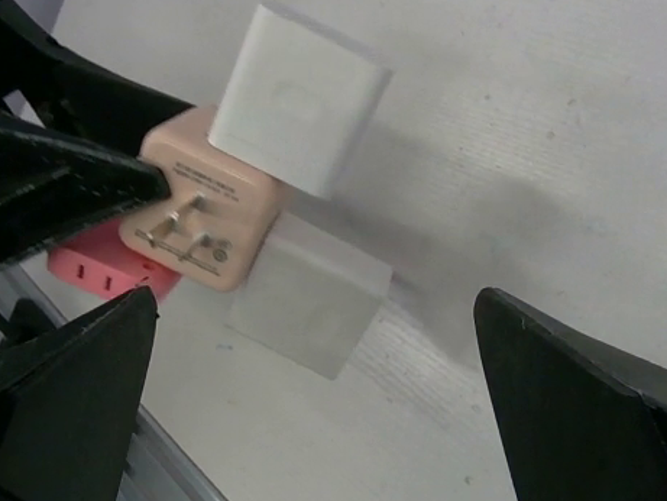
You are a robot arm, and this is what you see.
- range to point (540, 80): 29.4cm.
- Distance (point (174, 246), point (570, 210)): 18.7cm.
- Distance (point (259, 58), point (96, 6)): 44.9cm.
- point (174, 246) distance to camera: 22.4cm.
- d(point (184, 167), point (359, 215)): 15.3cm.
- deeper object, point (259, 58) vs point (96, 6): Point (96, 6).
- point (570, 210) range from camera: 27.8cm.
